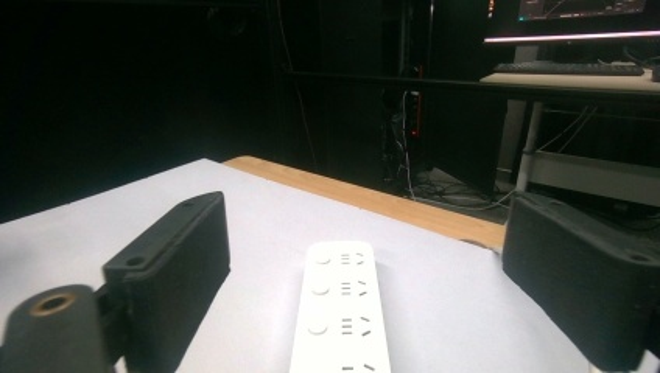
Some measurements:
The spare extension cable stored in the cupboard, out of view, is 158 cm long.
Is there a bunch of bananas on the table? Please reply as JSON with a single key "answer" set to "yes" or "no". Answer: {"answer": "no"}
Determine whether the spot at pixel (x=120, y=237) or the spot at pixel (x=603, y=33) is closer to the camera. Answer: The spot at pixel (x=120, y=237)
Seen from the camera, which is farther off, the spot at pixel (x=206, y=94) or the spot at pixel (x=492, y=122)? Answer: The spot at pixel (x=492, y=122)
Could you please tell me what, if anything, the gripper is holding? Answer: The gripper isn't holding anything, as its jaws are open.
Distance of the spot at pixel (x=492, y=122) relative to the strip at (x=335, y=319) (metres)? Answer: 1.69 m
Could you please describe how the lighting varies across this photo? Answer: The tabletop in the foreground is brightly lit, while much of the background is very dark.
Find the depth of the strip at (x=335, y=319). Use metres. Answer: 0.27 m
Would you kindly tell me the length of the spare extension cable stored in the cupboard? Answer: The spare extension cable is 158 cm long.
